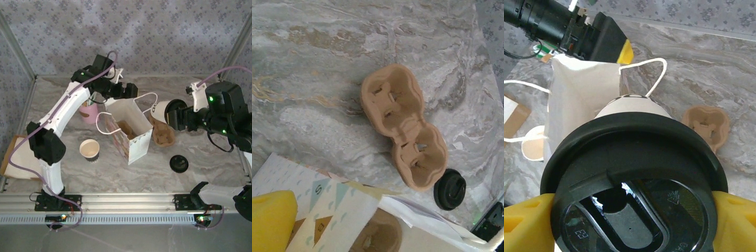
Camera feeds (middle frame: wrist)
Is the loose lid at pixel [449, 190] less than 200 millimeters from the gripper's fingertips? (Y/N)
N.
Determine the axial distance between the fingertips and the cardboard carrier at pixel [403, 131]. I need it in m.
The cardboard carrier at pixel [403, 131]: 0.231 meters.
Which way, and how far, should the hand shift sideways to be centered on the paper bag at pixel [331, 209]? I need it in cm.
I'd say 3.9 centimeters to the left.
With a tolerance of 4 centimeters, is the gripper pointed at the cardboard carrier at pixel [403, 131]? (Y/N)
N.
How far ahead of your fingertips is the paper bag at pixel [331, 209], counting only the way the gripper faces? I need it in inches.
Around 0.7 inches to go.
